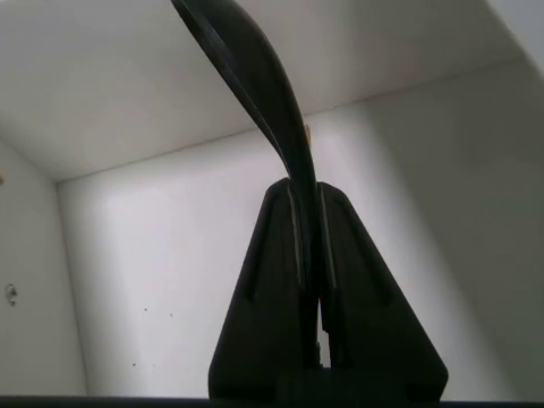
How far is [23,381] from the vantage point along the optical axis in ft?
0.58

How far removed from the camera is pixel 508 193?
0.28m

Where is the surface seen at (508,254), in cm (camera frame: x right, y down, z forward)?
(17.2, 3.7, 26.5)

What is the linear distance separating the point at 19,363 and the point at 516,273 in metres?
0.31

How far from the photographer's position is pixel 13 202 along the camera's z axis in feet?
0.68

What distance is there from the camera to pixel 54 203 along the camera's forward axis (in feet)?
0.83

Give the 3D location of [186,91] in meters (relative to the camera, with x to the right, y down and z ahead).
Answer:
(-0.052, -0.069, 0.227)

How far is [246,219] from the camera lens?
10.17 inches

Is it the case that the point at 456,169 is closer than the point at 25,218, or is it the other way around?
the point at 25,218

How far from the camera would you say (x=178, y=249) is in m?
0.25

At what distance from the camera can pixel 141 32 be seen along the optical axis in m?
0.18

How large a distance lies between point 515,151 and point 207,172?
24.8 centimetres

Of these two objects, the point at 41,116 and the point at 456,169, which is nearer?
the point at 41,116

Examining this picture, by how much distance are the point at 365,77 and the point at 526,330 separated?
211mm

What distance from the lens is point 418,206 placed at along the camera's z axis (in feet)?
0.90

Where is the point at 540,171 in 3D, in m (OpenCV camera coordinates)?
(0.216, -0.026, 0.292)

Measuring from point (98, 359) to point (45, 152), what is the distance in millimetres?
132

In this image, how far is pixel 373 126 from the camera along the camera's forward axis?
0.975 ft

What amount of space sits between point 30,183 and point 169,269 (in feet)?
0.33

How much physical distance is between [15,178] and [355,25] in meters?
0.22
